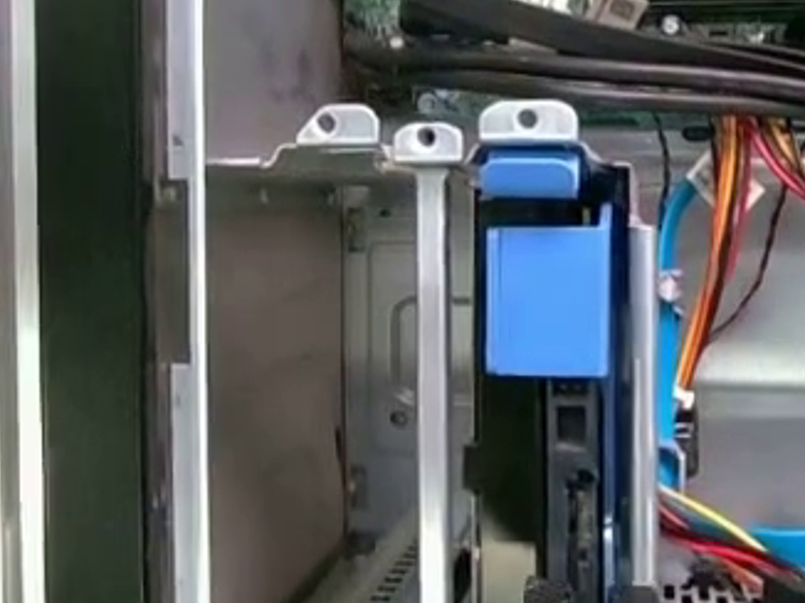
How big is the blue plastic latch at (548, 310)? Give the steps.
Real size ≈ 2.6 cm
Endpoints: (547, 375), (550, 227)
Apparent size = √((550 − 547)² + (375 − 227)²) = 148 px
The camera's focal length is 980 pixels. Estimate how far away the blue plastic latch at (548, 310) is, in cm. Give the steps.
Distance = focal length × real size ÷ apparent size = 980 × 2.6 ÷ 148 = 17.2 cm
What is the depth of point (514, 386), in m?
0.178
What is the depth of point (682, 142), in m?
0.316
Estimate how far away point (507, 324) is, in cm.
17.4
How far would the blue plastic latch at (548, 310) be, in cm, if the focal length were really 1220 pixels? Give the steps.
Distance = focal length × real size ÷ apparent size = 1220 × 2.6 ÷ 148 = 21.4 cm
